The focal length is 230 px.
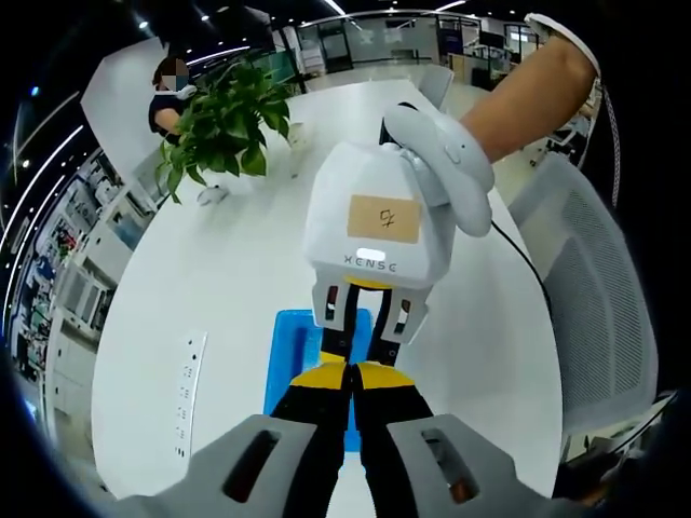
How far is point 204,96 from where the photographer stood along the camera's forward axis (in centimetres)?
36.0

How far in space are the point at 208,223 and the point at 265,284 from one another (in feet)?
1.032

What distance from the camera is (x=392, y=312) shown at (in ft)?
0.504

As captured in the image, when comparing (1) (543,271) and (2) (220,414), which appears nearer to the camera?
(2) (220,414)

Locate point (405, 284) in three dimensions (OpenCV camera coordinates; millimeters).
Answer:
(22, 10, 87)

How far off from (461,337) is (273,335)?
0.244m

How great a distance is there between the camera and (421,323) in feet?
0.500

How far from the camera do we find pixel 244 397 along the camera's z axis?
264 millimetres

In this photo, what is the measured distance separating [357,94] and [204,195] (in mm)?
970

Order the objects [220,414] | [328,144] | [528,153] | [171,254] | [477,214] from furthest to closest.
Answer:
[528,153] > [328,144] > [171,254] > [220,414] > [477,214]

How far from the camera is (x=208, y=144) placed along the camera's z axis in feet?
1.239

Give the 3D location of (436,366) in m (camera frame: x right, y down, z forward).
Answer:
(0.109, 0.135, 0.252)

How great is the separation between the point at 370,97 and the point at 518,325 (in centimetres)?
115.2

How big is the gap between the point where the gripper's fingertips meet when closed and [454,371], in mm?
198

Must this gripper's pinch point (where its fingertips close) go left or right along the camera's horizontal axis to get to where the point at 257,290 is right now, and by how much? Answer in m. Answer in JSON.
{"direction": "left", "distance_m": 0.165}

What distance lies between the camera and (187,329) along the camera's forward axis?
13.65 inches

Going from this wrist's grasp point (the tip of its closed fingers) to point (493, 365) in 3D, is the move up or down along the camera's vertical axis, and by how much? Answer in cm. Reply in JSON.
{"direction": "down", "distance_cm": 7.9}

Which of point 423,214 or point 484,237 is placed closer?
point 423,214

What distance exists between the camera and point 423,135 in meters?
0.074

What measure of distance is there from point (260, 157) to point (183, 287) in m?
0.344

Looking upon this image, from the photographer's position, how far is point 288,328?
292 mm

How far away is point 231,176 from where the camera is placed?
0.535 metres

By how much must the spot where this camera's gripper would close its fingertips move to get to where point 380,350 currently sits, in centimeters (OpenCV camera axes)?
(1.9, 0.9, 4.5)

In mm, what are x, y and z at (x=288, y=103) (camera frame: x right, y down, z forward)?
(-404, -1027, 1199)

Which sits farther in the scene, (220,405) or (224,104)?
(224,104)

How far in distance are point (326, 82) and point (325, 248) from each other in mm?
5233

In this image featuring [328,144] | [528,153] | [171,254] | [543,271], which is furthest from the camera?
[528,153]
